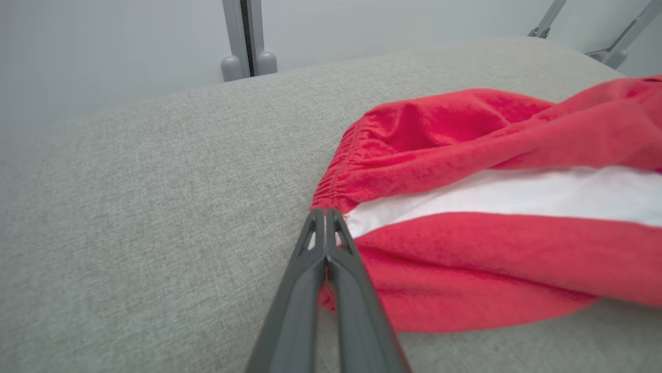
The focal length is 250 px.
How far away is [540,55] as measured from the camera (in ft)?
1.263

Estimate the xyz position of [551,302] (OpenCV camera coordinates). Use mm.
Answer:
(98, 47, 109)

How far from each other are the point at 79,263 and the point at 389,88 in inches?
10.16

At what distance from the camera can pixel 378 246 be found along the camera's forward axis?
0.361ft

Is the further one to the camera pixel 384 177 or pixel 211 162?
pixel 211 162

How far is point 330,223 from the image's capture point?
9.4 centimetres

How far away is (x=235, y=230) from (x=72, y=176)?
0.370ft

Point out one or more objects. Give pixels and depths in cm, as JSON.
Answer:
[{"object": "grey post", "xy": [248, 36], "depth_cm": 50.0}]

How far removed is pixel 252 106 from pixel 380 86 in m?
0.124

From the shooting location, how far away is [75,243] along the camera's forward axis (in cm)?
12.0

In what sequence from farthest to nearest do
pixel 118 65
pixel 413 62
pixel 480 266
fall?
1. pixel 118 65
2. pixel 413 62
3. pixel 480 266

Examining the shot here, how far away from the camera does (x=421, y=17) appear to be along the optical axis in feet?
2.087

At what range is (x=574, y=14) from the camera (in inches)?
33.72

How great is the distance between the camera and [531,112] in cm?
14.1

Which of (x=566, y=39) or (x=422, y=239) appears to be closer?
(x=422, y=239)

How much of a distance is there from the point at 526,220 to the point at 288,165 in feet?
0.426

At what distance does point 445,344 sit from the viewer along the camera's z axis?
0.361 ft

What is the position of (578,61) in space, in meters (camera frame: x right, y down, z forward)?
(0.408, -0.226, 0.398)
